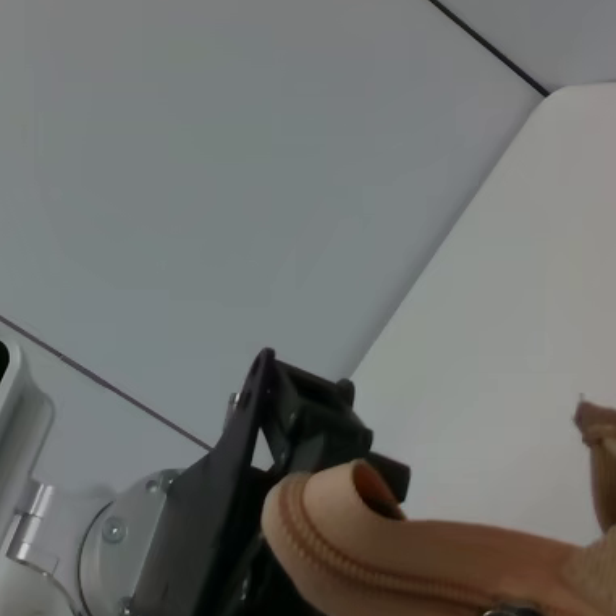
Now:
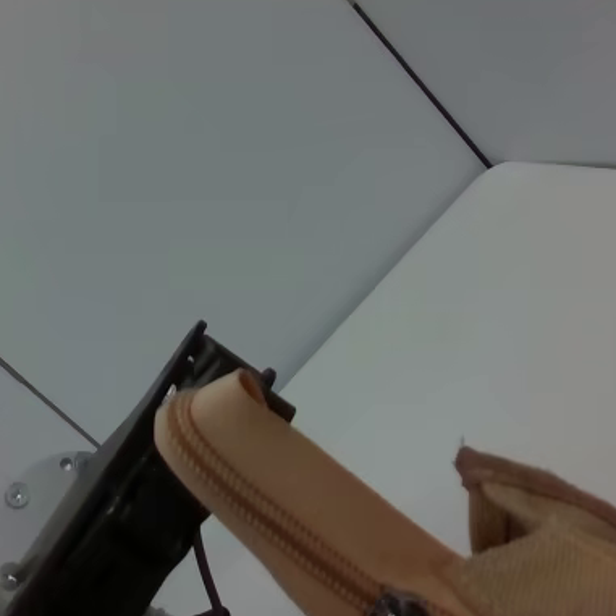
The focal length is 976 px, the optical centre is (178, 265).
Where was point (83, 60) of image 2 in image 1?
[116, 63]
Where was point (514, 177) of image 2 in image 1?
[575, 103]
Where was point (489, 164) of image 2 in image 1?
[545, 92]
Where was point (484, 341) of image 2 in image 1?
[565, 280]
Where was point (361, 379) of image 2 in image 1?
[445, 335]
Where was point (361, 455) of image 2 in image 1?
[456, 413]
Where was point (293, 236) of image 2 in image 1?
[355, 201]
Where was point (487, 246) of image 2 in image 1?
[556, 180]
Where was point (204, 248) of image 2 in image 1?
[266, 228]
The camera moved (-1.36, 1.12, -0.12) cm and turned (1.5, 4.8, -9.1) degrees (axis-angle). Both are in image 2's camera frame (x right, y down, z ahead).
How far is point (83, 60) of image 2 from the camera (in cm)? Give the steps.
Same point in image 1: (116, 63)
Lens distortion: small
Without the rotation = (116, 63) rotated by (-1.5, -4.8, 9.1) degrees = (65, 74)
Parallax in x = 65 - 83 = -18 px
Pixels from centre = 65 - 178 = -113 px
Depth = (focal length × move right - pixels from centre × move ahead) / parallax = (976 × (-1.36) - (-113) × (-0.12)) / (-18) = (-1327.36 - 13.56) / (-18) = -1340.92 / (-18) = 74.5 cm
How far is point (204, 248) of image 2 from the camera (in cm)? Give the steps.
Same point in image 1: (266, 228)
Lens distortion: small
Without the rotation = (266, 228) rotated by (-1.5, -4.8, 9.1) degrees = (187, 261)
Parallax in x = 187 - 204 = -17 px
Pixels from centre = 187 - 178 = 9 px
Depth = (focal length × move right - pixels from centre × move ahead) / parallax = (976 × (-1.36) - 9 × (-0.12)) / (-17) = (-1327.36 - (-1.08)) / (-17) = -1326.28 / (-17) = 78.0 cm
